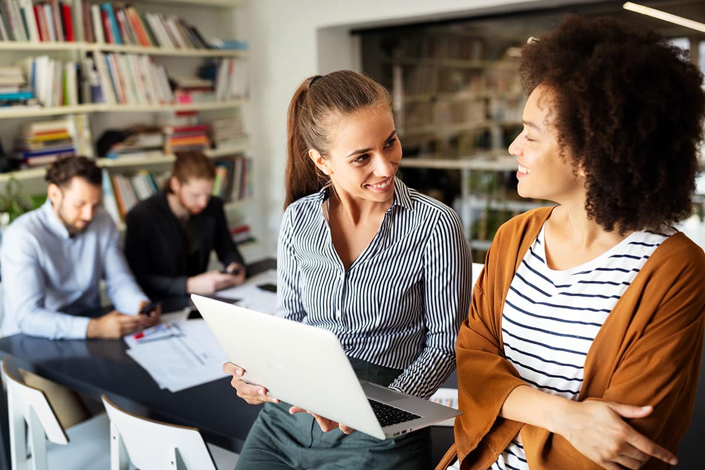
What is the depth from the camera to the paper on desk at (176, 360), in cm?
202.9
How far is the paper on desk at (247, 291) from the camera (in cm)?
260.0
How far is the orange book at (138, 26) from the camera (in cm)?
396.9
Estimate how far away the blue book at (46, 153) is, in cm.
358.8
